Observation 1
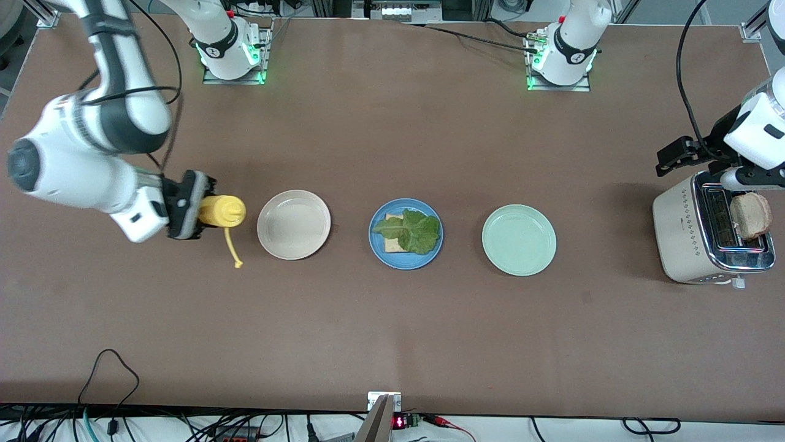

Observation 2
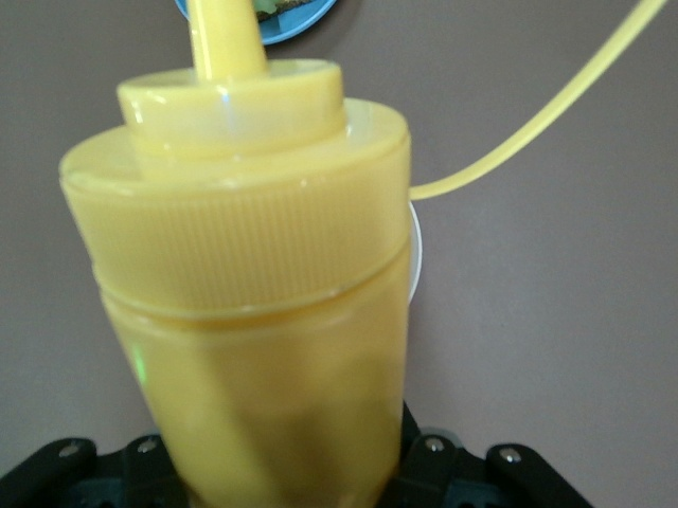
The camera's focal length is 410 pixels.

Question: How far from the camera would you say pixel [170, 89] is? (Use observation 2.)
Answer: 6.0 cm

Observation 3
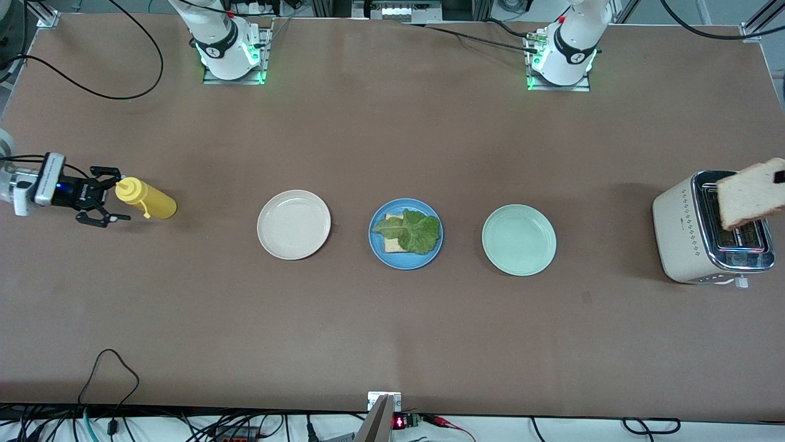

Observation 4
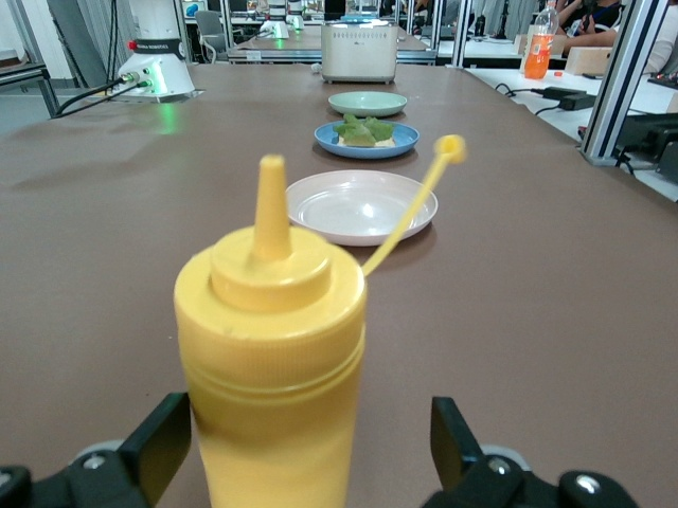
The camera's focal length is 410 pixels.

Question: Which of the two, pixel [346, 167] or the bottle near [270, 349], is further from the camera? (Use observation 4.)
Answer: Pixel [346, 167]

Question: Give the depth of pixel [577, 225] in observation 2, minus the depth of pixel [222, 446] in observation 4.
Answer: 21.5 cm

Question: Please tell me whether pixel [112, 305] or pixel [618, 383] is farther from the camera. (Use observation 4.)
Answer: Pixel [112, 305]

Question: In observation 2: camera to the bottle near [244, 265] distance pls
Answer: 5.9 cm

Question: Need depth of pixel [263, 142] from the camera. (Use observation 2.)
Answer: 6.9 cm

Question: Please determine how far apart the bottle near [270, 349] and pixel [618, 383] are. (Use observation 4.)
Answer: 29.9 cm

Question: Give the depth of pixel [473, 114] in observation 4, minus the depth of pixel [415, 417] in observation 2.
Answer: 64.3 cm

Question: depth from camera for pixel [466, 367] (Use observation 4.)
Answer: 31.2 cm

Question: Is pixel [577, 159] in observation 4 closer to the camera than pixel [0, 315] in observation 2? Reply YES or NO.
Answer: NO

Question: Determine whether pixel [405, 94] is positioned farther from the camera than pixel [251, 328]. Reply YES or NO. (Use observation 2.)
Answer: YES

